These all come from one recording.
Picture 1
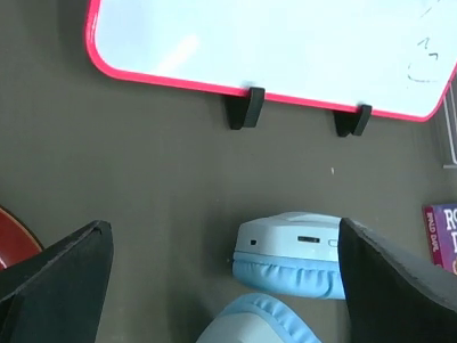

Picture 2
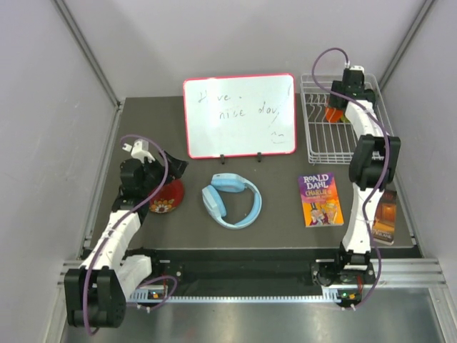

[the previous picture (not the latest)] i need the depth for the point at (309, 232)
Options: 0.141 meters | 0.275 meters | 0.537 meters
0.275 meters
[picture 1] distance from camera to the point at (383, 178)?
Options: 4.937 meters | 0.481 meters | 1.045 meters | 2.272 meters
0.481 meters
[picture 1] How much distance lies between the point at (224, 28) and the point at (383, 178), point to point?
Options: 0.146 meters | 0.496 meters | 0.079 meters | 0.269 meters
0.269 meters
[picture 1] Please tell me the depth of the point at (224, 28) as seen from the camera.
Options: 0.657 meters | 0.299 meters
0.299 meters
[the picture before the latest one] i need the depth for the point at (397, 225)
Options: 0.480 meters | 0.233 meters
0.480 meters
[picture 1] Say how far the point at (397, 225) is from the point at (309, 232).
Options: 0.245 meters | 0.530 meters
0.245 meters
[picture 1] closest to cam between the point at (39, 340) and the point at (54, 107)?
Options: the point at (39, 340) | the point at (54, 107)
the point at (39, 340)
